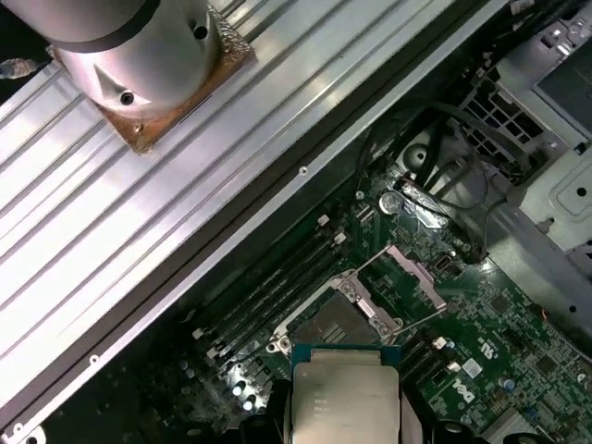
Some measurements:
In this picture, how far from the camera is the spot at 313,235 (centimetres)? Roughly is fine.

Measured from the camera, the spot at 313,235 is 32 centimetres away.

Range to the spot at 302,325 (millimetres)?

The camera sees the spot at 302,325 at a depth of 314 millimetres.

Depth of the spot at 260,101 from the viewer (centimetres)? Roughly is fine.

The spot at 260,101 has a depth from the camera of 33 centimetres.

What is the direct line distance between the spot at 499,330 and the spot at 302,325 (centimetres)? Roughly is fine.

The estimated distance from the spot at 302,325 to the spot at 499,330 is 17 centimetres.

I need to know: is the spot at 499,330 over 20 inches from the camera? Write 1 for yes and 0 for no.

0

